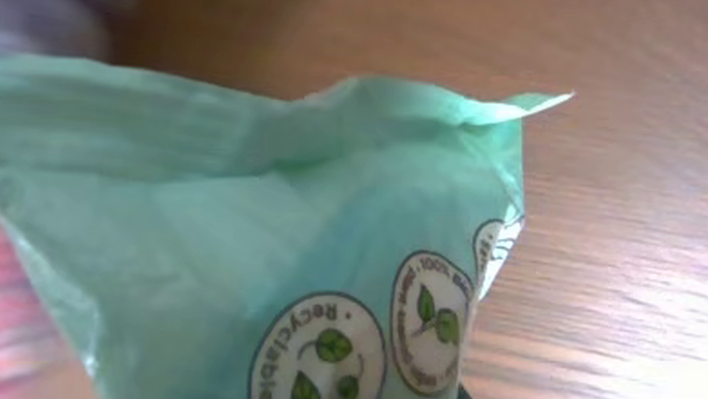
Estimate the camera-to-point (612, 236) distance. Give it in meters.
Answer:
0.162
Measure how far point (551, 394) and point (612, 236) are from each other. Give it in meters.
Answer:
0.058
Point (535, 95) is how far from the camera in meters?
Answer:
0.148
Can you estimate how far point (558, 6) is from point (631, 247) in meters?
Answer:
0.067
